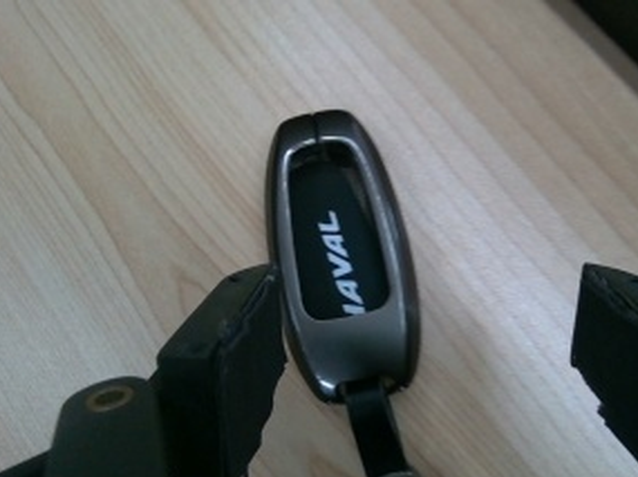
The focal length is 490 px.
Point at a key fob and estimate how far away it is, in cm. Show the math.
Location: (339, 249)
Edge pixels: (313, 116), (364, 377)
Apparent size = √((364 − 313)² + (377 − 116)²) = 266 px
True size ≈ 8.2 cm
Depth = focal length × true size / apparent size = 490 × 8.2 / 266 = 15.1 cm
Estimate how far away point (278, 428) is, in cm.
14.8
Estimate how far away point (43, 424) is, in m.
0.15
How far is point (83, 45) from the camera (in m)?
0.17
